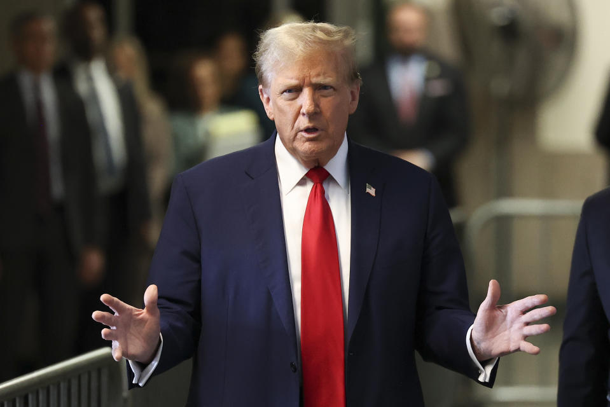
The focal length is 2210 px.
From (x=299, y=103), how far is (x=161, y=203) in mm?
9589

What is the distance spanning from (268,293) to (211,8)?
474 inches

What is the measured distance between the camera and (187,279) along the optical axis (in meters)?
5.26

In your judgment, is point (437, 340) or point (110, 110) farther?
point (110, 110)

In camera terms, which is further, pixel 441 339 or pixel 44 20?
pixel 44 20

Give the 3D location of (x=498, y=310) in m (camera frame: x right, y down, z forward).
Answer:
(0.44, 0.24, 5.05)

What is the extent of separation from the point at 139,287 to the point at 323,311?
8.54 m

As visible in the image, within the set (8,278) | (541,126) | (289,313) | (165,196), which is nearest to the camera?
(289,313)

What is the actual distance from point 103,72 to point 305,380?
25.0ft

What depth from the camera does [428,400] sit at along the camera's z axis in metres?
10.1

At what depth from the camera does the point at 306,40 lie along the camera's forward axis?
5.18m

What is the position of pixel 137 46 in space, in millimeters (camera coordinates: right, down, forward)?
(-1087, -1019, 14281)

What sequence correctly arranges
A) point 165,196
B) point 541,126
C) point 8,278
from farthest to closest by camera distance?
point 541,126, point 165,196, point 8,278

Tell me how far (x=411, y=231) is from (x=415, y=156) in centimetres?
813

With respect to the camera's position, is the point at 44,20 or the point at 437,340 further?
the point at 44,20

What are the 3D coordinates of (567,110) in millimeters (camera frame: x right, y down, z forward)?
(2119, -753, 17844)

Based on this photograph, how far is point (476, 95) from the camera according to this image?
59.6 ft

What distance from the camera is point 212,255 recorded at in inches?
207

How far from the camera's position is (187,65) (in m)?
14.8

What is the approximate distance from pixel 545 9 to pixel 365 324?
1085 centimetres

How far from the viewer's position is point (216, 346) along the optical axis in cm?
523

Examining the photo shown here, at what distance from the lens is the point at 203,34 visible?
1686cm

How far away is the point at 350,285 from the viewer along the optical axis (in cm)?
515
